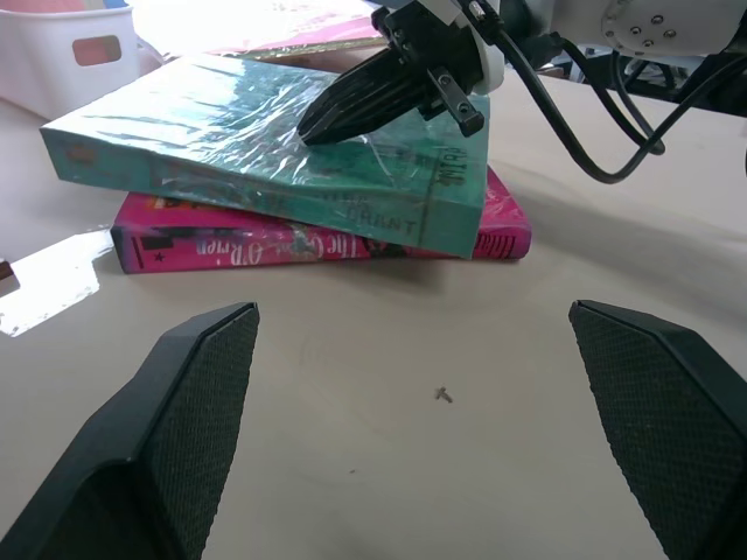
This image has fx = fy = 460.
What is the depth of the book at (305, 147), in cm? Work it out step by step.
Physical size: about 22.2 cm
Edges: (87, 105), (485, 182)
Apparent size = sqrt((485 - 87)^2 + (182 - 105)^2) = 405 px
Depth = focal length * physical size / apparent size = 460 * 22.2 / 405 = 25.2 cm
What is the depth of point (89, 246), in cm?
23.8
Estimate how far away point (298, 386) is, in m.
0.18
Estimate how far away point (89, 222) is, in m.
0.26
